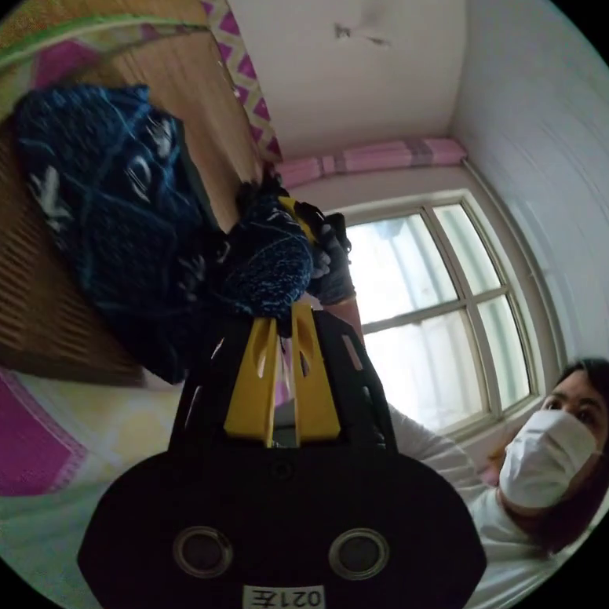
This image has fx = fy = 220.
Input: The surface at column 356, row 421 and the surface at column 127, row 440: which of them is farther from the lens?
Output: the surface at column 127, row 440
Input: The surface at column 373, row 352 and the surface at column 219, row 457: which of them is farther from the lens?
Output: the surface at column 373, row 352
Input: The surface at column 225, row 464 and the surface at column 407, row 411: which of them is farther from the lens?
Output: the surface at column 407, row 411
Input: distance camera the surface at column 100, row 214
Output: 134 mm
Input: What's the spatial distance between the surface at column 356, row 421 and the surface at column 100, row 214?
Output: 240 mm
